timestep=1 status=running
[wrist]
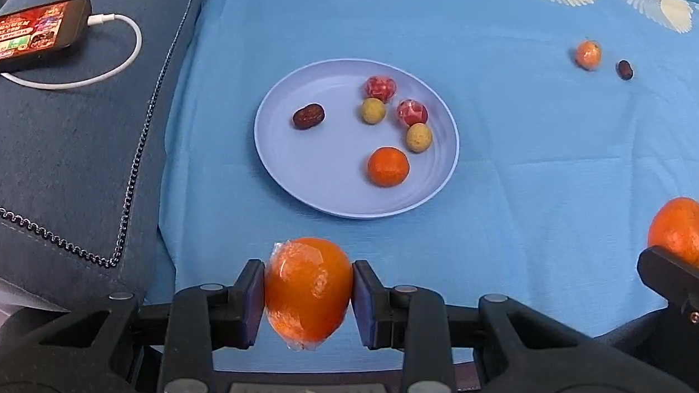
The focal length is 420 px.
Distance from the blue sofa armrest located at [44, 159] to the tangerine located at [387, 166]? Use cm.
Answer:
Roughly 28.2 cm.
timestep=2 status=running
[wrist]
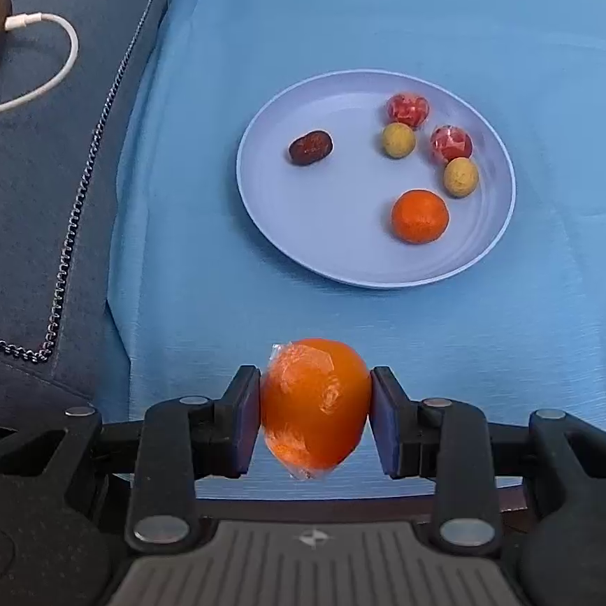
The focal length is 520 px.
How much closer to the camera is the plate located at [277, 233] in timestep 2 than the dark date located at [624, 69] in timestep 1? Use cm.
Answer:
13.2 cm.
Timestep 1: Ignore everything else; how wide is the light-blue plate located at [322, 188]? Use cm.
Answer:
Roughly 20.0 cm.
